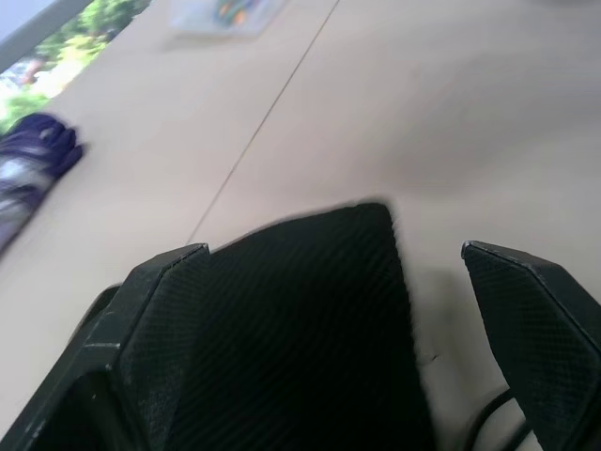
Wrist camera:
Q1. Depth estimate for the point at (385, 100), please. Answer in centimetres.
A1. 21

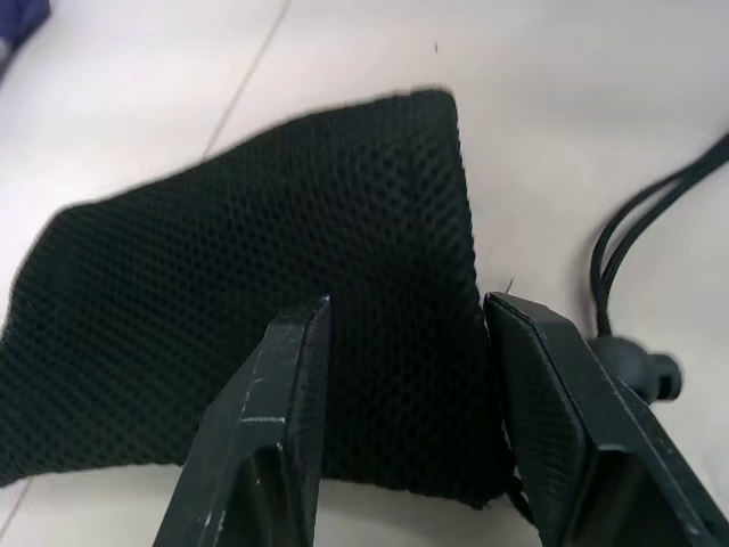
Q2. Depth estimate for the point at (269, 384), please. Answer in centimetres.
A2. 7

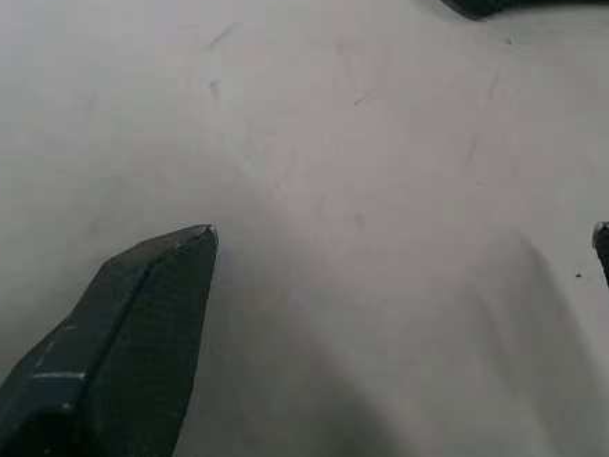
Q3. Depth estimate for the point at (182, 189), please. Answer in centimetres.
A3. 11

